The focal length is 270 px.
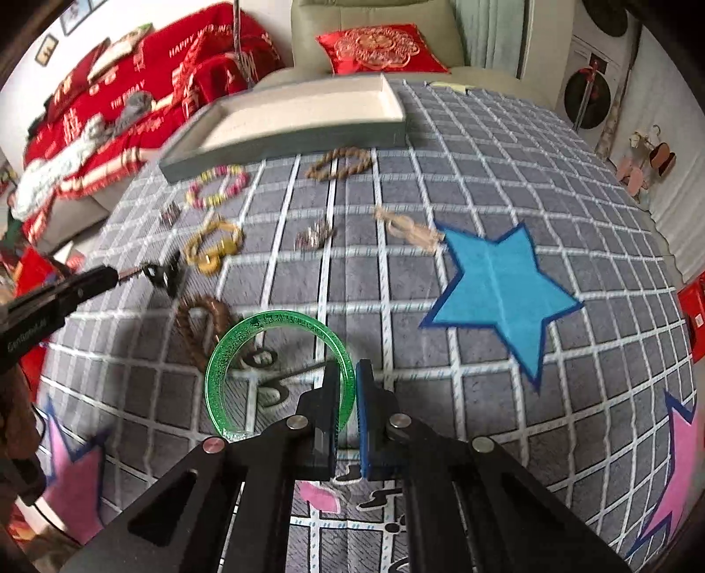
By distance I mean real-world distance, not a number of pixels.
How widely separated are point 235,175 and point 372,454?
0.292m

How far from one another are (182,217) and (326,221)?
157 mm

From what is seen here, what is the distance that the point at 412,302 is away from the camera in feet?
0.545

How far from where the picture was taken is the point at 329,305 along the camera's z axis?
0.558 ft

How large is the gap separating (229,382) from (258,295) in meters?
0.061

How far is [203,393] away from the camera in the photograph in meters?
0.148

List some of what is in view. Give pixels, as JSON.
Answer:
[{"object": "glossy translucent green plastic bangle", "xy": [247, 347]}]

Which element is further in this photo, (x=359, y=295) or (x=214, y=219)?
(x=214, y=219)

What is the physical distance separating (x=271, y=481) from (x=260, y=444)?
1.5 cm

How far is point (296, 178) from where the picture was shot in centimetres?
23.7

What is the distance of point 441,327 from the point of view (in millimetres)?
156

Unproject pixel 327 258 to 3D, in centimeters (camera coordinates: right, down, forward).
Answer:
(-1.3, -3.0, 18.8)

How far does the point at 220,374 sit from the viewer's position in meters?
0.127

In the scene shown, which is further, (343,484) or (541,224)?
(541,224)

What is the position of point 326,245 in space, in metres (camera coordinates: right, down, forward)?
(-0.013, -0.040, 0.193)

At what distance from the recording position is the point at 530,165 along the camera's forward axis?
231 millimetres

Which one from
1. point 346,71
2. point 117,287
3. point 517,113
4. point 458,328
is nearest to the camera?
point 458,328

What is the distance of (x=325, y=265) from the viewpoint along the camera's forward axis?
18.5 cm
